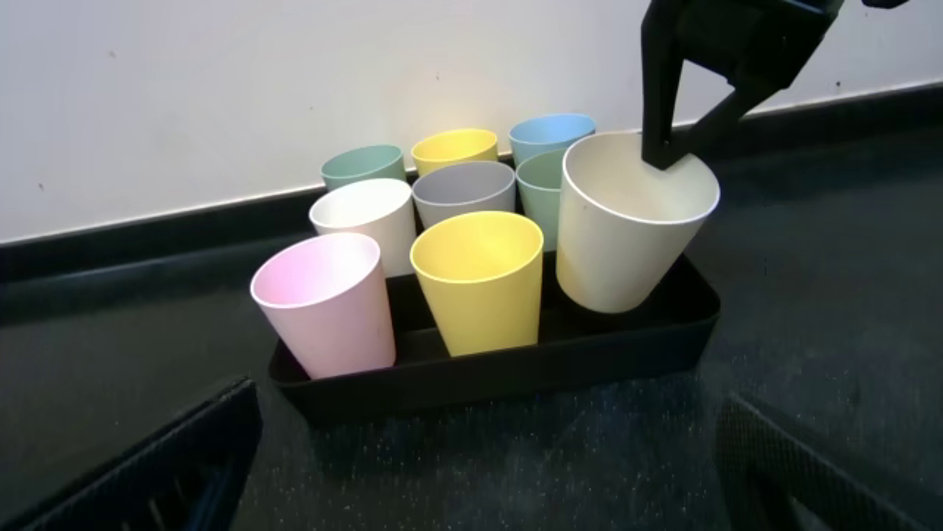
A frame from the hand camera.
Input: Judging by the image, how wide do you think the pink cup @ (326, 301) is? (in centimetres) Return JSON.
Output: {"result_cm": 7.0}
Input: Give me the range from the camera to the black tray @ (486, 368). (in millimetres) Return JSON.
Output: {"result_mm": 273}
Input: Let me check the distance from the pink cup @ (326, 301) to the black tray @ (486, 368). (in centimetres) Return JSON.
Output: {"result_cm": 9.7}
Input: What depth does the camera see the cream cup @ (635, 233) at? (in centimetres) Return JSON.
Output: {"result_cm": 23.2}
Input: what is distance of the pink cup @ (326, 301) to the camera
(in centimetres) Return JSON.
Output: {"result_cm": 25.5}
